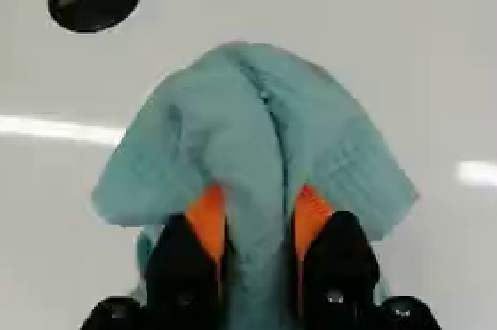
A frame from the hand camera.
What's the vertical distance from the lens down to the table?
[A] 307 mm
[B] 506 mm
[A] 307 mm
